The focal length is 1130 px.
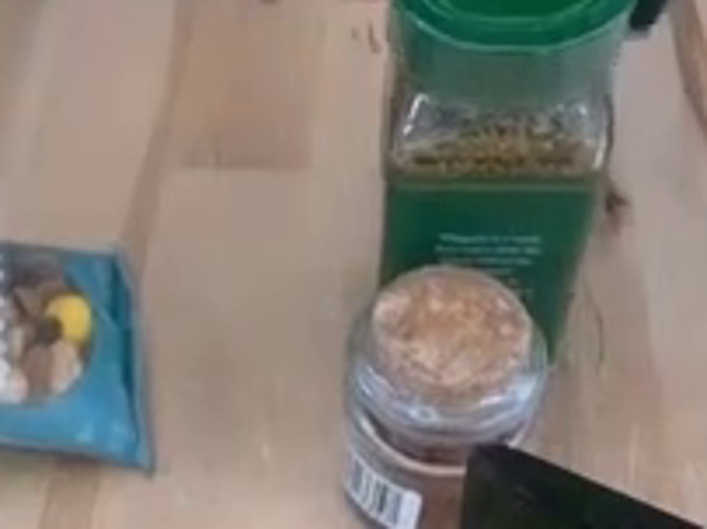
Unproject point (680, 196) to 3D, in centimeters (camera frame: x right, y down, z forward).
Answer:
(8.7, -1.8, 34.4)

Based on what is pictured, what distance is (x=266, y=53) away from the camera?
38.7cm

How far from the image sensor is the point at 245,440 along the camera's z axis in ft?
0.927

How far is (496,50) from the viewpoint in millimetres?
226

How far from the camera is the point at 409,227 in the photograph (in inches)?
9.63

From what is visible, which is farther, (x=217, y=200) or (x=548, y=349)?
(x=217, y=200)

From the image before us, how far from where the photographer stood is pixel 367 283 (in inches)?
12.58

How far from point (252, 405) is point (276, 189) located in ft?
0.259

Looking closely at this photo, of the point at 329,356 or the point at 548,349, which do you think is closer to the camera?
the point at 548,349

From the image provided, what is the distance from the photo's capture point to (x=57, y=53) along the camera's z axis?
0.389m

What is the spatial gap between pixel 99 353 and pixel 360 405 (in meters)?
0.073

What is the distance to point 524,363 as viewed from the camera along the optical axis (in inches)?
9.13

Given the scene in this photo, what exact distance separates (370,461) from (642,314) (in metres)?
0.100

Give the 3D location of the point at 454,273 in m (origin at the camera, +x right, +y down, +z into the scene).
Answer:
(0.019, 0.002, 0.242)

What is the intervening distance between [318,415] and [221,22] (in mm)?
170

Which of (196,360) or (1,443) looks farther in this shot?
(196,360)

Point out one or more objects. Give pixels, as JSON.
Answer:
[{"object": "glass jar", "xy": [444, 398]}]

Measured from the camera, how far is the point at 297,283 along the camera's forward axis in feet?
1.045
